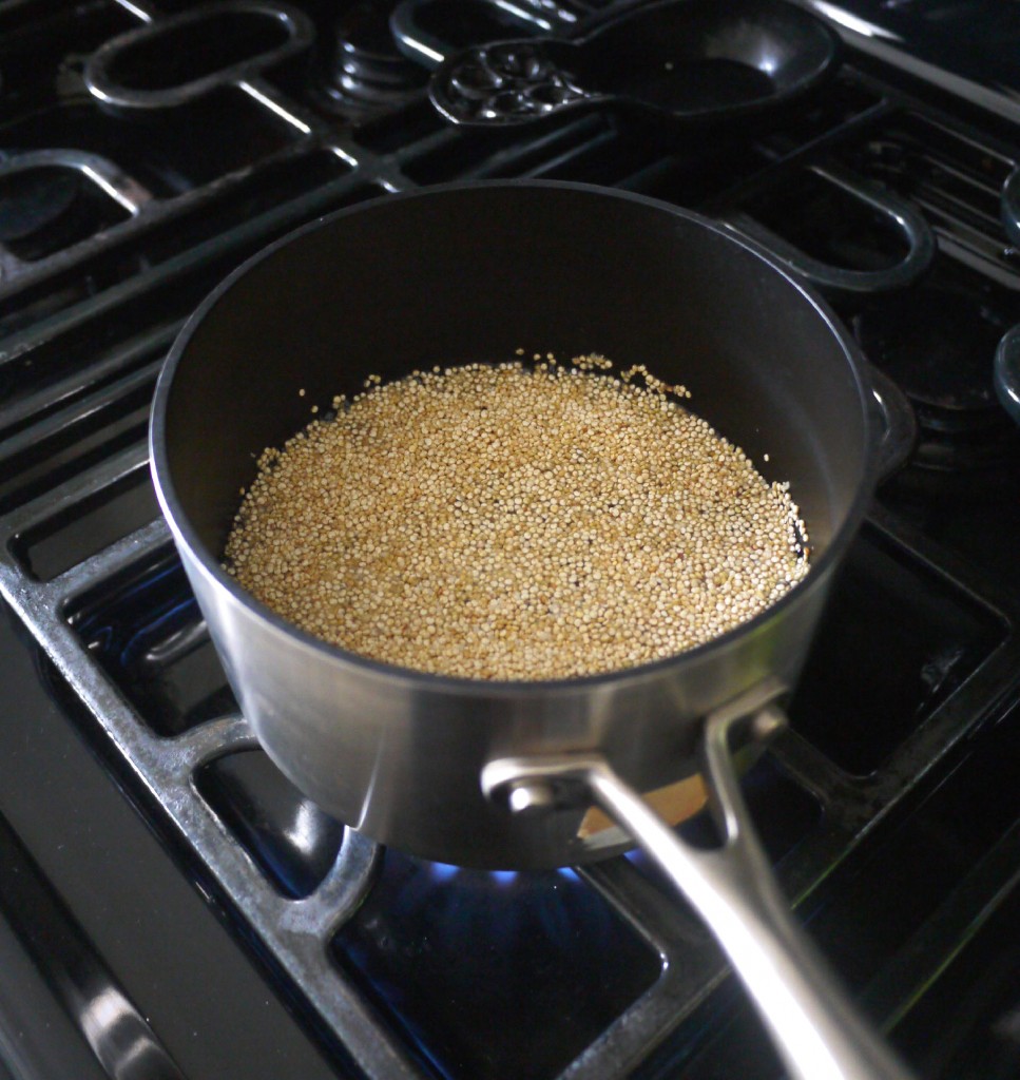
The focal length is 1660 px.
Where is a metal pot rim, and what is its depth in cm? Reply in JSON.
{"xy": [462, 681], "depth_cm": 40.7}
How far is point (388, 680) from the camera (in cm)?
40.8
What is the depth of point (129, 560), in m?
0.542
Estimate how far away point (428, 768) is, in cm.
43.2
